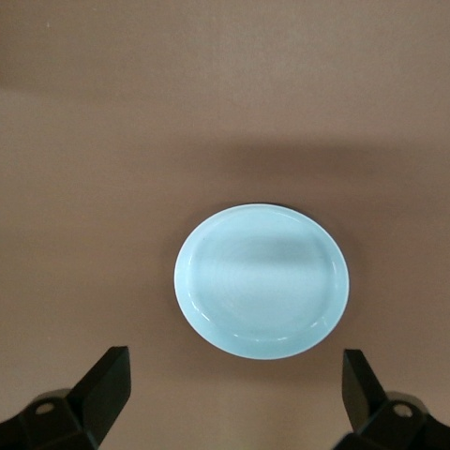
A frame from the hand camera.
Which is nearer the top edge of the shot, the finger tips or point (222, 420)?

the finger tips

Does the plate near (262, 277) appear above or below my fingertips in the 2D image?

above

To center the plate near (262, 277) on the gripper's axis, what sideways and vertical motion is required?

right by 0.5 inches, down by 0.9 inches

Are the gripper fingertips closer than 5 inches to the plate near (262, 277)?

no

